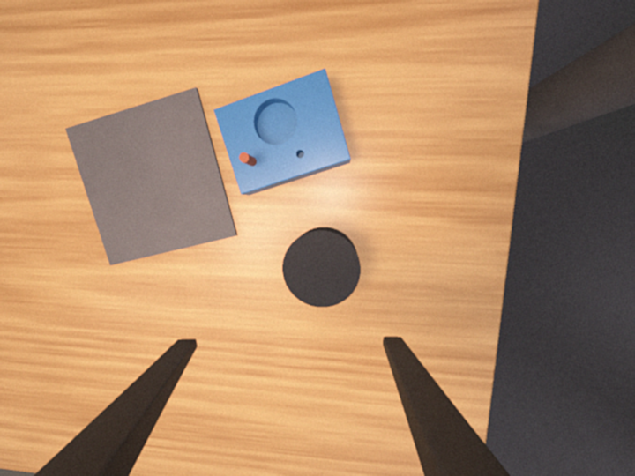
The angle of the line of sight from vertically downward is 9°.
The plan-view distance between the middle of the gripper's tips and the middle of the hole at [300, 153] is 85mm.
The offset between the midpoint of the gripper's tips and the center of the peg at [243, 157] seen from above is 89mm.
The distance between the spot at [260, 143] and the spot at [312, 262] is 83mm.
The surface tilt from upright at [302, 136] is 90°.
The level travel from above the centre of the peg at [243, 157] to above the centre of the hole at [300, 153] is 32mm.
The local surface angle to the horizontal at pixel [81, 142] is 0°.
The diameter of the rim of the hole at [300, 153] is 5mm.
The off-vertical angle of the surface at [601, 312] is 90°.
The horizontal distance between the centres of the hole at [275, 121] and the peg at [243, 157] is 29mm.
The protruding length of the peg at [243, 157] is 14mm.
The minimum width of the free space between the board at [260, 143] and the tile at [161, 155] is 13mm.
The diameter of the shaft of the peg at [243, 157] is 6mm.
